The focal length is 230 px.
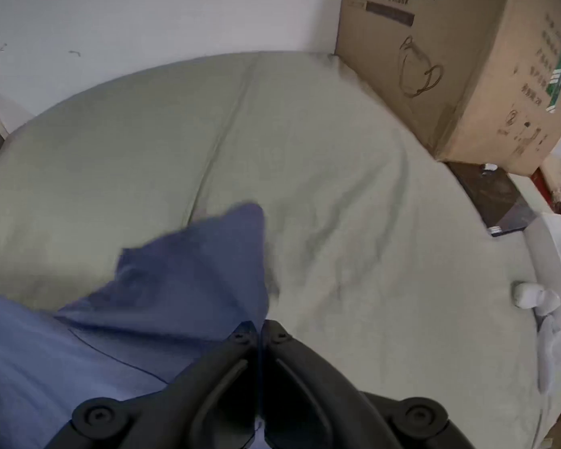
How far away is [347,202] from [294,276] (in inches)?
4.56

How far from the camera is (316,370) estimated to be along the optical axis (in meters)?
0.066

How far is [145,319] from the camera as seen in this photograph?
17.0 centimetres

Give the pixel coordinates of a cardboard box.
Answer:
[457,45]

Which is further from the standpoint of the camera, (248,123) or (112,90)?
(112,90)

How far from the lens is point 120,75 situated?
56.2cm

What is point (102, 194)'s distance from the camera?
0.261 meters

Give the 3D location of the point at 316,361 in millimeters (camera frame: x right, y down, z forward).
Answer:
(14, 48, 71)

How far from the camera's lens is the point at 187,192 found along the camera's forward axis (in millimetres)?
266

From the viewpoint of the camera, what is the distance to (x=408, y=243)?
0.247 meters

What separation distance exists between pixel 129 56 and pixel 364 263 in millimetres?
905

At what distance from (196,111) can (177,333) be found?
0.377 metres

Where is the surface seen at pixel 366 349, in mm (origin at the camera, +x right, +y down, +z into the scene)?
(83, 115, 183)

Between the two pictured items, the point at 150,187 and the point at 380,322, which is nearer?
the point at 380,322

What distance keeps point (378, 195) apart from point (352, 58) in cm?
55.4

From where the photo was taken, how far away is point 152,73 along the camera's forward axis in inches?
20.84

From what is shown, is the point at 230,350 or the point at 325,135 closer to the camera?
the point at 230,350

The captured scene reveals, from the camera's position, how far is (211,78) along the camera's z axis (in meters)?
0.469
